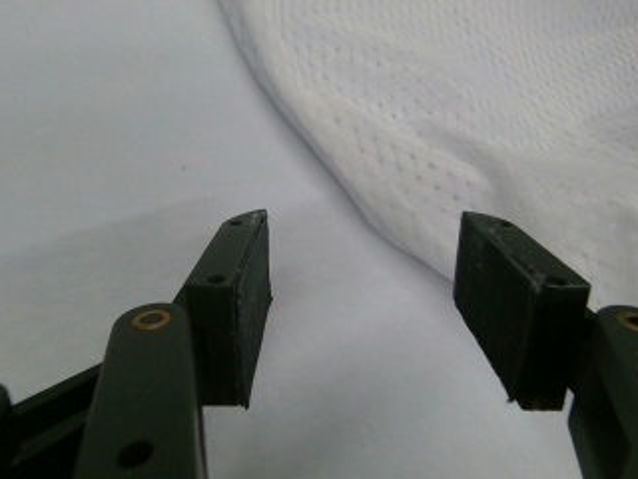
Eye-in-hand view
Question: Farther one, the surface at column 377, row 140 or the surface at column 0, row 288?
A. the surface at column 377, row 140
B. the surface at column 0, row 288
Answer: A. the surface at column 377, row 140

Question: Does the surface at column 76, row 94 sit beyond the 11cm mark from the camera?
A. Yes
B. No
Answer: A. Yes

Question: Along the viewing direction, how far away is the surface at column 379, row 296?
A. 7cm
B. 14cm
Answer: B. 14cm

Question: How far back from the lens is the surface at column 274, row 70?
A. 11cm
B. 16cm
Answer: B. 16cm

